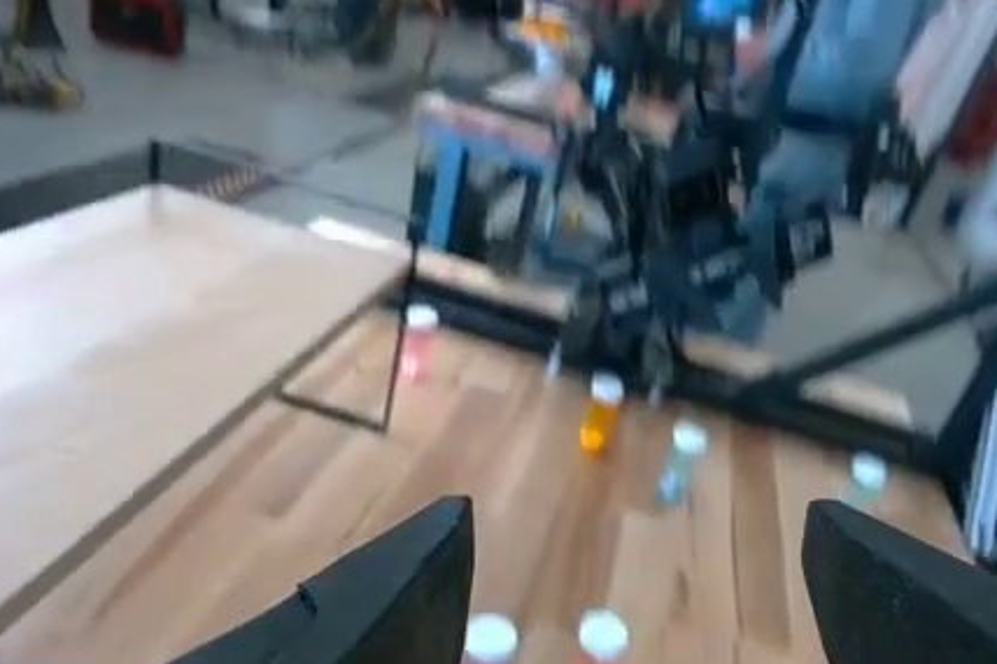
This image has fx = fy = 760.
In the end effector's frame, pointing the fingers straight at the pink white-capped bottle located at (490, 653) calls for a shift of 5.9 cm left and 19.5 cm down.
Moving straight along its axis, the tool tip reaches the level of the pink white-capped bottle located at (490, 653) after 22.1 cm.
